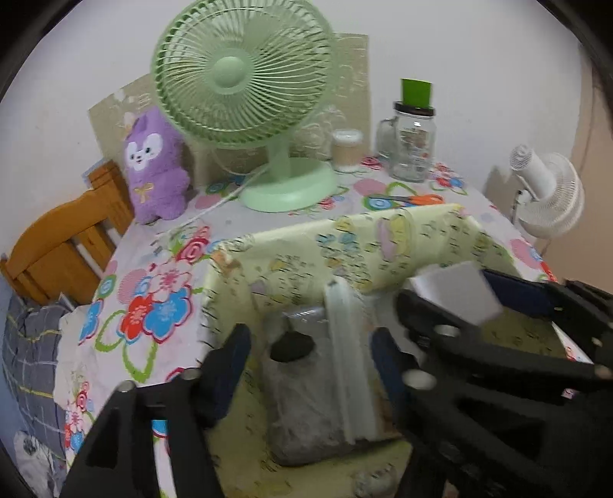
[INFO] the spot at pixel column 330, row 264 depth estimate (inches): 6.9
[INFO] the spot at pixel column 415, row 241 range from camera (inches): 6.8
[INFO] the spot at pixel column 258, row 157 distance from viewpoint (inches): 17.0
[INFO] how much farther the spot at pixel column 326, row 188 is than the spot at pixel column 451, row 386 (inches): 12.2
